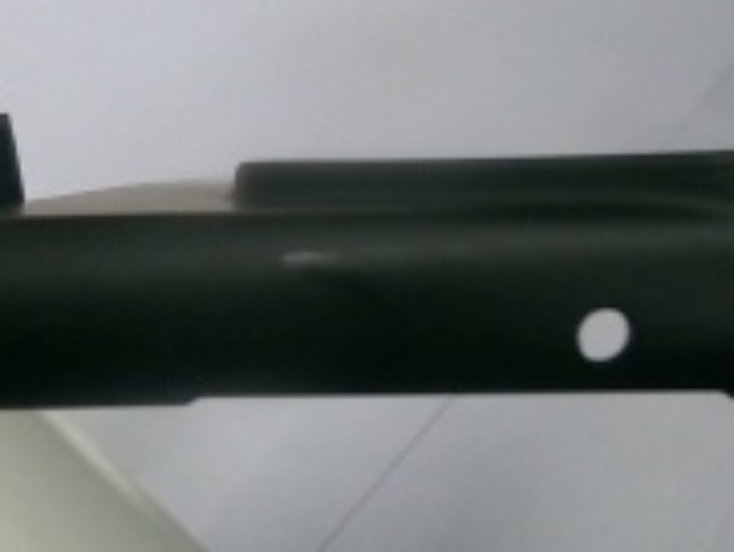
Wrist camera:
camera to the point at 221,472 distance pls
(Unit: inches) Just the number. 10.6
Where along the depth axis is the point at 221,420, counting from the camera? (Unit: inches) Just the number. 11.1
the depth at the point at 131,318? (Unit: inches) Just the number. 2.5
Could you figure out which of the point at 715,34 and the point at 480,476 is farther away? point at 715,34
For this image, determine the depth of the point at 671,533. (Unit: inches) Just the number. 11.1
In this picture, how far from the camera is the point at 553,537? (Unit: inches) Just the number. 10.8
